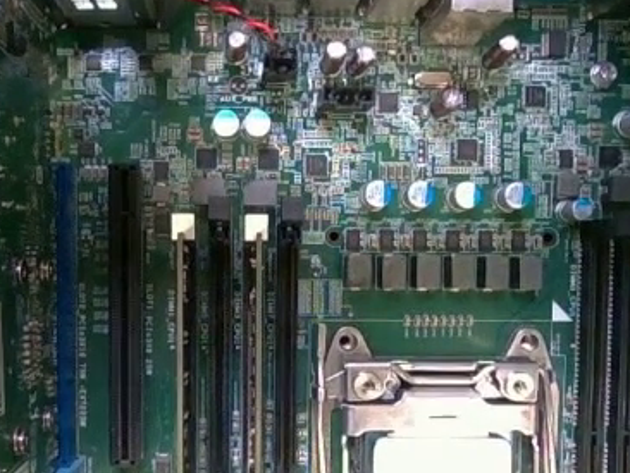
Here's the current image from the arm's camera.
- Distance between the surface at 28,200 and the surface at 90,195 please
[1] 0.038 metres
[2] 0.123 metres
[3] 0.222 metres
[4] 0.068 metres
- 1
- Give me the depth of the surface at 544,16.
[1] 0.368 metres
[2] 0.224 metres
- 2
- distance from camera to the surface at 505,288?
[1] 0.098 metres
[2] 0.212 metres
- 2
- Depth estimate for the surface at 338,152, please.
[1] 0.212 metres
[2] 0.484 metres
[3] 0.321 metres
[4] 0.730 metres
- 1
- Is the surface at 28,200 in front of the surface at 611,346, as seen from the camera?
[1] Yes
[2] No
- 1
